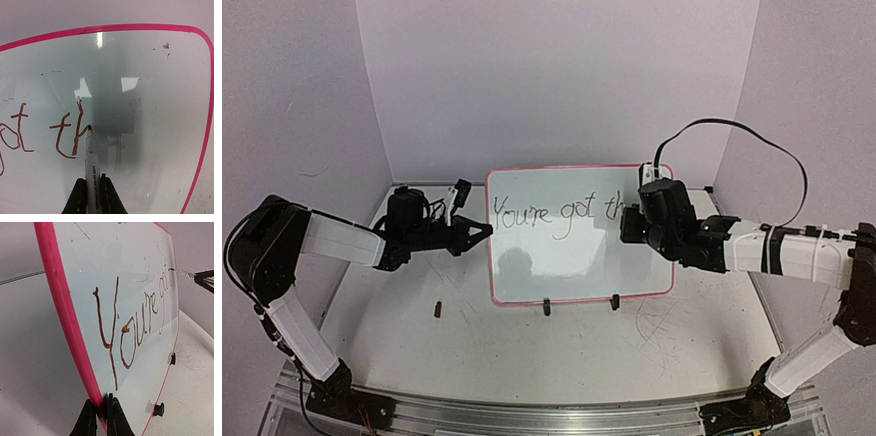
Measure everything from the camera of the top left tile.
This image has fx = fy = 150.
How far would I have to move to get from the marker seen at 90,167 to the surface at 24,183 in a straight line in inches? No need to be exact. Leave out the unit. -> 5
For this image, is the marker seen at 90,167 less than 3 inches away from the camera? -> No.
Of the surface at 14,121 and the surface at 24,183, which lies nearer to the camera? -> surface at 14,121
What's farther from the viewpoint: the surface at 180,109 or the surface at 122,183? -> surface at 122,183
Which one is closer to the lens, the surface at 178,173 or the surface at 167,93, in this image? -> surface at 167,93
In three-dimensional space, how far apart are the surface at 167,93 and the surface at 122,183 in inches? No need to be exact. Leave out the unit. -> 4
